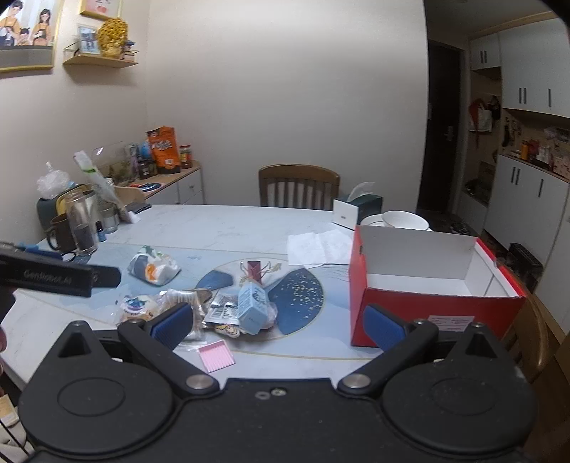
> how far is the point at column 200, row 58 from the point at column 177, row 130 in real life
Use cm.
45.5
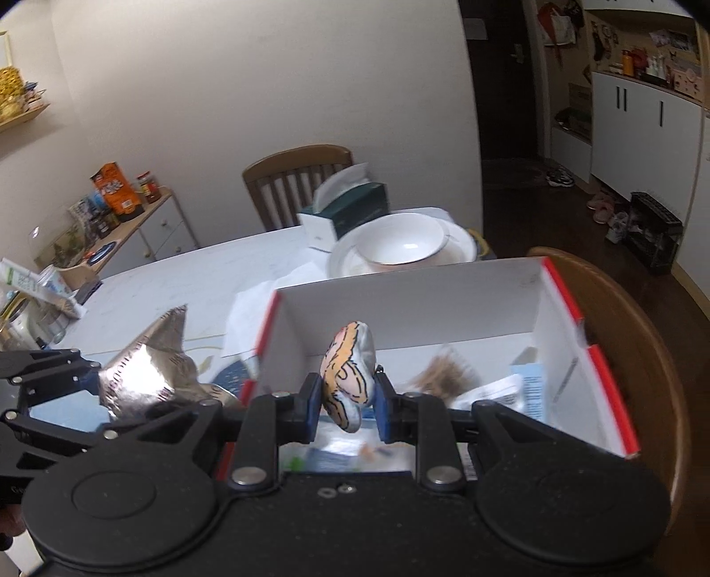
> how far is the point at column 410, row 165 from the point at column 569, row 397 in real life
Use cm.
115.4
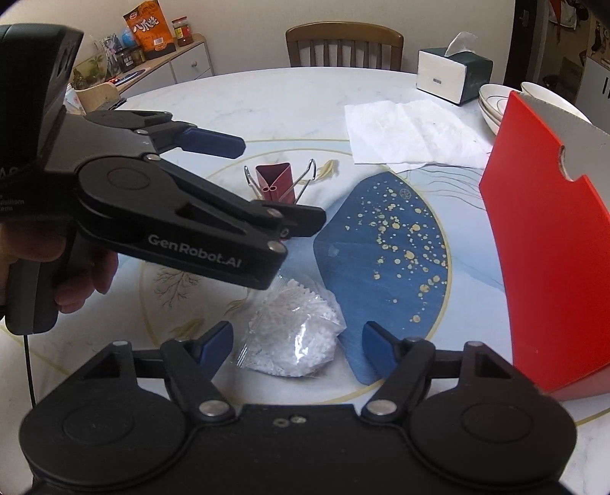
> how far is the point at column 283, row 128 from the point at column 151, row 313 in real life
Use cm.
25.7
